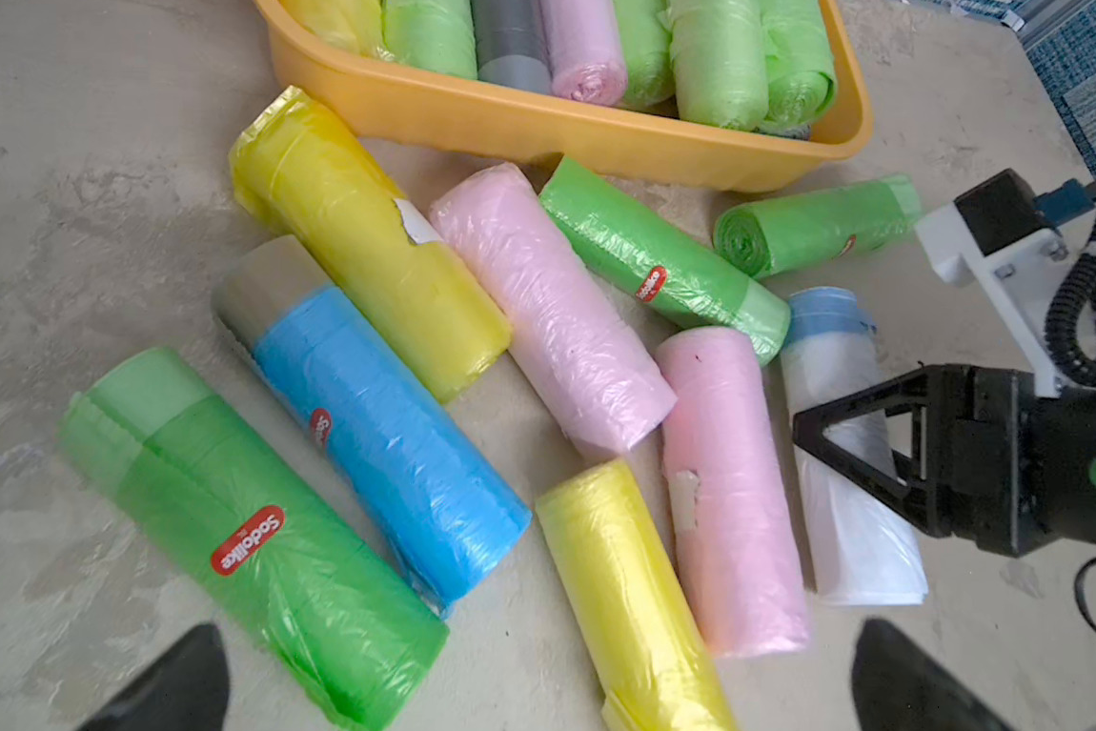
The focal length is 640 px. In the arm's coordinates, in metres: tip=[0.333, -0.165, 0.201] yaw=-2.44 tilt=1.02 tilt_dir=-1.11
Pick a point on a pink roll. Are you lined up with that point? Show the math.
Pink roll: at (730, 517)
Where the gripper would land if lowered straight down: (391, 655)
Error right in the picture ~ 0.140 m
Error up in the picture ~ 0.048 m
Picture right, in the arm's axes = (cos(yaw), sin(yaw)) = (cos(-2.44), sin(-2.44)) = (-0.764, -0.645)
Picture up, in the arm's axes = (-sin(yaw), cos(yaw)) = (0.645, -0.764)
Move = error right * picture right + error up * picture up = 0.140 * (-0.764, -0.645) + 0.048 * (0.645, -0.764) = (-0.076, -0.127) m
New position = tip + move = (0.333, -0.165) + (-0.076, -0.127) = (0.257, -0.292) m
Length of the move = sqrt((-0.076)**2 + (-0.127)**2) = 0.148 m
Lined up (within 0.02 m)? 0.148 >= 0.02, so no
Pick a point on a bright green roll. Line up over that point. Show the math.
Bright green roll: at (775, 235)
Where the gripper would land if lowered straight down: (391, 655)
Error right in the picture ~ 0.190 m
Error up in the picture ~ 0.191 m
Picture right, in the arm's axes = (cos(yaw), sin(yaw)) = (cos(-2.44), sin(-2.44)) = (-0.764, -0.645)
Picture up, in the arm's axes = (-sin(yaw), cos(yaw)) = (0.645, -0.764)
Move = error right * picture right + error up * picture up = 0.190 * (-0.764, -0.645) + 0.191 * (0.645, -0.764) = (-0.022, -0.268) m
New position = tip + move = (0.333, -0.165) + (-0.022, -0.268) = (0.311, -0.433) m
Length of the move = sqrt((-0.022)**2 + (-0.268)**2) = 0.269 m
Lined up to begin with (within 0.02 m)? 0.269 >= 0.02, so no
